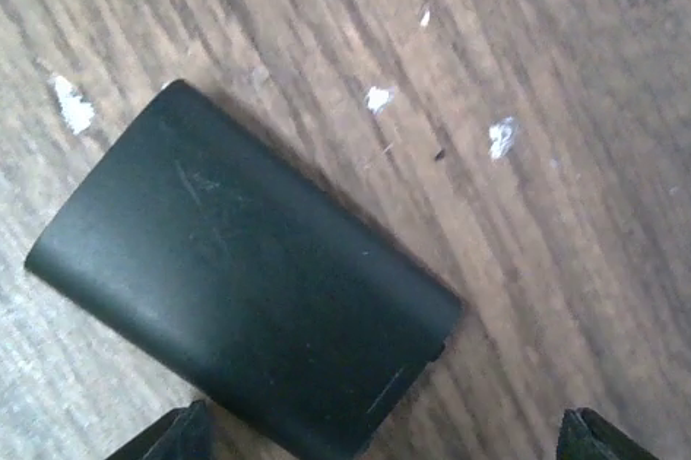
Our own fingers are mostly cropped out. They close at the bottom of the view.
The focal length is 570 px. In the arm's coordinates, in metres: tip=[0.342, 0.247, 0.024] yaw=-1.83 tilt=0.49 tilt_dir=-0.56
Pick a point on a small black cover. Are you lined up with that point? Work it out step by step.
Small black cover: at (195, 244)
Spot straight below the gripper: (393, 428)
Offset right in the image ≈ -0.033 m
Offset up in the image ≈ 0.034 m
Image right, in the arm's axes = (cos(yaw), sin(yaw)) = (cos(-1.83), sin(-1.83)) = (-0.256, -0.967)
Image up, in the arm's axes = (-sin(yaw), cos(yaw)) = (0.967, -0.256)
Move = offset right × image right + offset up × image up = -0.033 × (-0.256, -0.967) + 0.034 × (0.967, -0.256) = (0.041, 0.023) m
New position = tip + move = (0.342, 0.247) + (0.041, 0.023) = (0.383, 0.270) m
Length of the move = √(0.041² + 0.023²) = 0.047 m
Lined up (within 0.02 m)? 0.047 ≥ 0.02, so no
